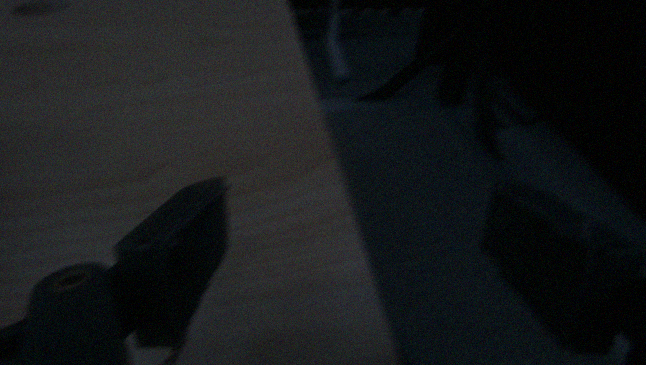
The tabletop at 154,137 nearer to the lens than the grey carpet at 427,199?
Yes
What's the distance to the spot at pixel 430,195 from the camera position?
101 centimeters
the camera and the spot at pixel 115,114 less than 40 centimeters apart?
Yes
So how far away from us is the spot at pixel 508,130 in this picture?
120 centimeters
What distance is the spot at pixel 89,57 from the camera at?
26 centimeters
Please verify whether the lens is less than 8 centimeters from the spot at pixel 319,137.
No
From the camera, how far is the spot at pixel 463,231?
92 centimeters
